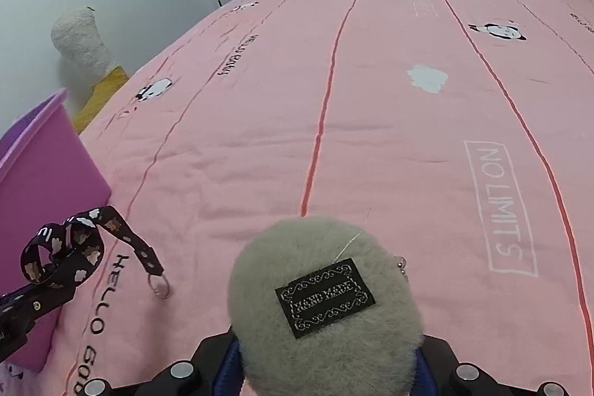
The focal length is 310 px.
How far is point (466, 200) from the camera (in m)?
0.252
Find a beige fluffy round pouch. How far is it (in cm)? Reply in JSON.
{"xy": [322, 324], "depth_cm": 8.4}
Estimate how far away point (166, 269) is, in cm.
28.2
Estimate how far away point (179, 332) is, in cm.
24.1
